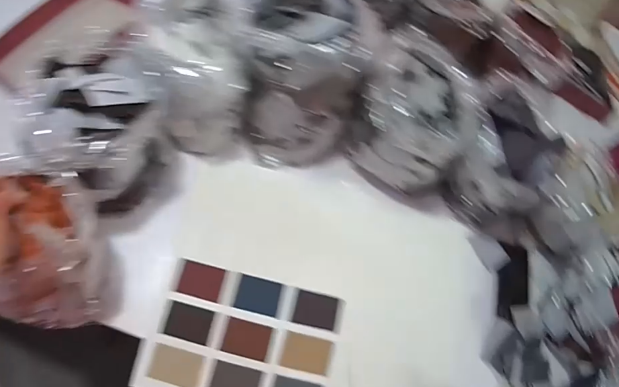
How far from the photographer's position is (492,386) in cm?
53.9

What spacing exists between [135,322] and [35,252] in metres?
0.181

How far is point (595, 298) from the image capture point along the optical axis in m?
0.498

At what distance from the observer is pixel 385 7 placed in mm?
712

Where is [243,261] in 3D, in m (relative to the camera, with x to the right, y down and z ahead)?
(-0.089, 0.092, 0.553)

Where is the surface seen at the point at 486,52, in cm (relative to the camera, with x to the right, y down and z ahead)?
(35.5, -27.8, 72.9)

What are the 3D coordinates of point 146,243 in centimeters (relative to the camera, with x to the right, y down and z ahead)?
(-22.4, 6.7, 53.6)

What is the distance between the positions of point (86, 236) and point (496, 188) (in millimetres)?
542

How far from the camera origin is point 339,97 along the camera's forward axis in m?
0.565

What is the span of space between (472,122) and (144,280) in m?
0.510

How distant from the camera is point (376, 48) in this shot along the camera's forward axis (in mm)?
546

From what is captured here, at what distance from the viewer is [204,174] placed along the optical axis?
0.613 metres

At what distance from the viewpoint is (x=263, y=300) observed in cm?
53.2

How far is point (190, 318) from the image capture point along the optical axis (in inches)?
19.88

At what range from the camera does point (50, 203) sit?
1.294ft
